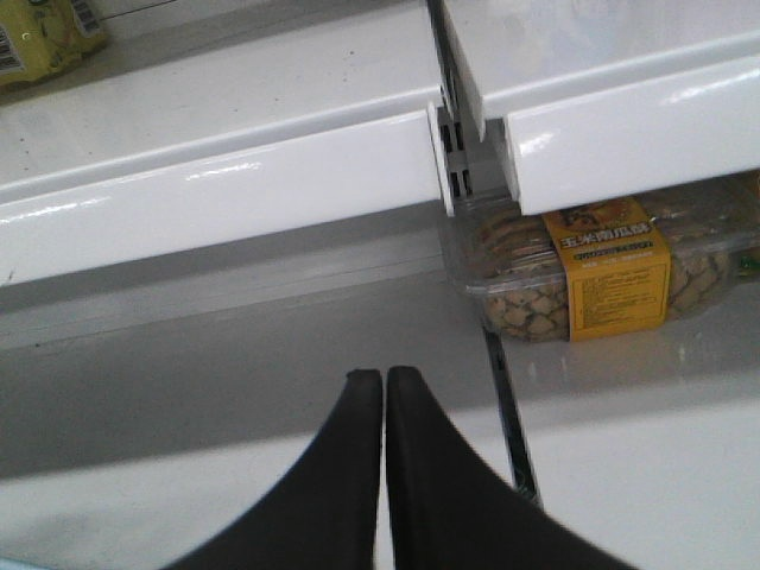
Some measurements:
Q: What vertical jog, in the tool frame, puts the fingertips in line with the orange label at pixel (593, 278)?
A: Down: 3.7 in
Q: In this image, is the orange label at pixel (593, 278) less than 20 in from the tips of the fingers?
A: Yes
